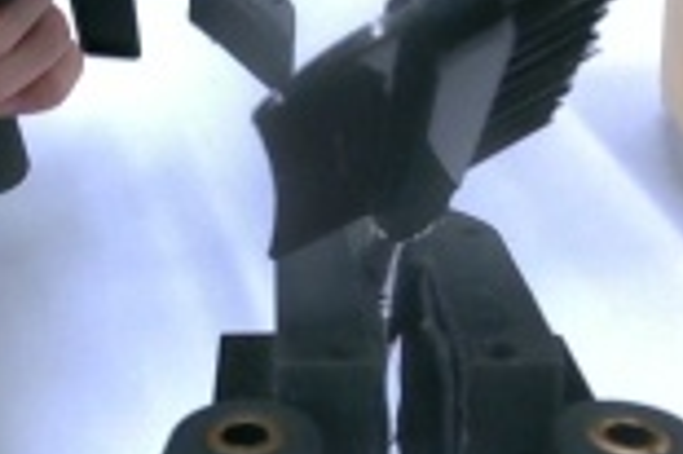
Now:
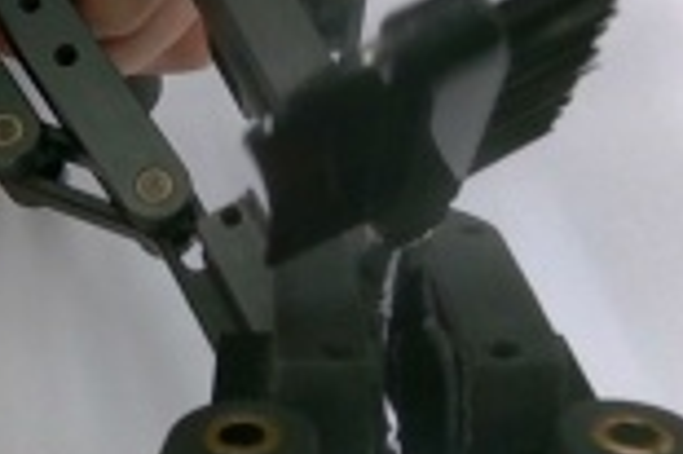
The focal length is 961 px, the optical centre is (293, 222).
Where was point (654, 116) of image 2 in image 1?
[565, 309]
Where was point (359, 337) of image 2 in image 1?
on the gripper
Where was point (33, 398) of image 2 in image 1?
out of view
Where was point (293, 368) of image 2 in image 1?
on the gripper
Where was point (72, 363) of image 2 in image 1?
out of view
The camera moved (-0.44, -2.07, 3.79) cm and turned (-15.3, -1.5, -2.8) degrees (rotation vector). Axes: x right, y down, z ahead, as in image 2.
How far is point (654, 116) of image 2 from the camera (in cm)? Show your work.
Same point in image 1: (565, 309)
Lens distortion: small
With the camera's turn undone = (565, 309) rotated by (15.3, 1.5, 2.8) degrees = (597, 64)
Parallax in x = 597 - 654 = -57 px
Pixels from centre = 597 - 293 = 304 px
Depth = (focal length * move right - pixels from centre * move ahead) / parallax = (961 * (-0.44) - 304 * 3.79) / (-57) = (-422.84 - 1152.16) / (-57) = -1575 / (-57) = 27.6 cm
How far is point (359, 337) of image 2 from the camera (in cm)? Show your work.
Same point in image 1: it moves with the camera, so can't triangulate
Estimated depth ~ 8.3 cm
